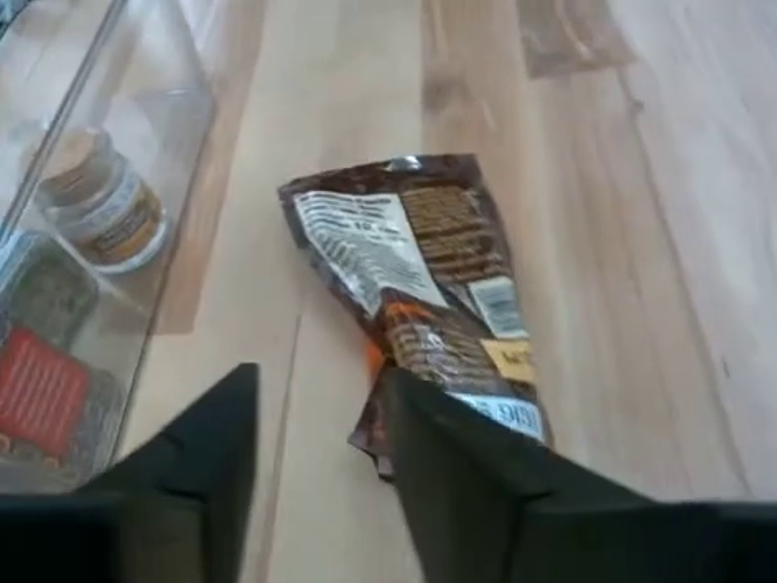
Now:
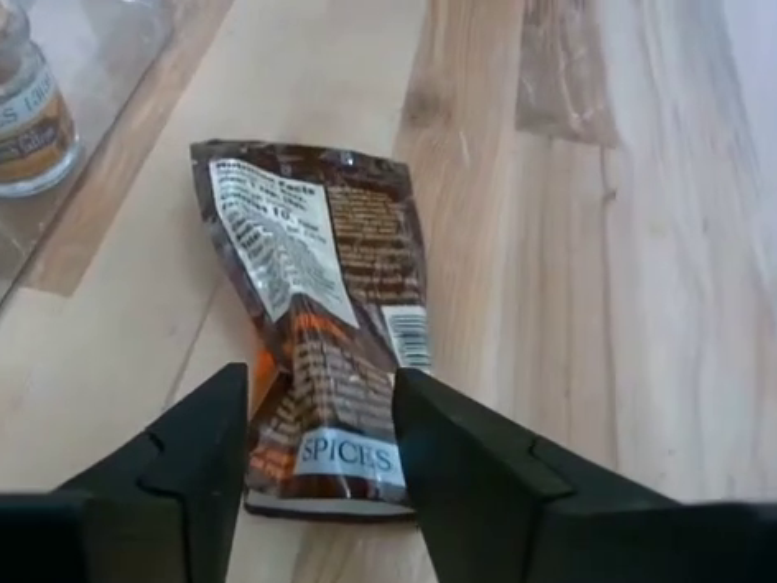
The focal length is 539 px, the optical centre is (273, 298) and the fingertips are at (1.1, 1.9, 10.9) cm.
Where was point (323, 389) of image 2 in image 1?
[419, 360]
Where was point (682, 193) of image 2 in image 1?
[712, 79]
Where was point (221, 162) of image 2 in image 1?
[303, 196]
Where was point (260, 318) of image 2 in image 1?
[361, 316]
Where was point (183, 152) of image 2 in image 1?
[262, 196]
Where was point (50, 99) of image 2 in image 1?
[138, 187]
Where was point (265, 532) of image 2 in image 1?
[389, 495]
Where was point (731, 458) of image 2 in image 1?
out of view
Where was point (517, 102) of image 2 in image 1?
[525, 56]
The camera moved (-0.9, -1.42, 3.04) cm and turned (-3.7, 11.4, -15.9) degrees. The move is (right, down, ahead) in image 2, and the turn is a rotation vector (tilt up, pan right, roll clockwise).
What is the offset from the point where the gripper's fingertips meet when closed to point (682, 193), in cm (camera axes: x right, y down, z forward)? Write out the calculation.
Match in image 1: (712, 79)
Lens distortion: small
Corrected for the turn = (712, 79) rotated by (3.7, -11.4, 15.9) degrees = (604, 172)
Parallax in x = 604 - 682 = -78 px
Pixels from centre = 604 - 273 = 331 px
Depth = (focal length * move right - pixels from centre * move ahead) / parallax = (539 * (-0.9) - 331 * 3.04) / (-78) = (-485.1 - 1006.24) / (-78) = -1491.34 / (-78) = 19.1 cm
Right of the camera ~ 14.7 cm
Down from the camera ~ -3.8 cm
From the fingertips = (right, down, depth) - fingertips = (14.7, -3.8, 19.1) - (1.1, 1.9, 10.9) = (13.6, -5.7, 8.2) cm
Would closing now pinch that exact spot? no
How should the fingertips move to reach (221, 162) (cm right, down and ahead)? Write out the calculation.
Match in image 1: (303, 196)
Lens distortion: small
Corrected for the turn = (303, 196) rotated by (3.7, -11.4, 15.9) degrees = (229, 157)
Parallax in x = 229 - 221 = 8 px, too small to triangulate
Depth by eye ~ 15.7 cm
Right of the camera = (x - centre x) * depth / focal length = (221 - 273) * 15.7 / 539 = -1.5 cm
Down from the camera = (y - centre y) * depth / focal length = (162 - 298) * 15.7 / 539 = -4.0 cm
From the fingertips = (right, down, depth) - fingertips = (-1.5, -4.0, 15.7) - (1.1, 1.9, 10.9) = (-2.6, -5.9, 4.8) cm
Would closing now pinch that exact spot? no
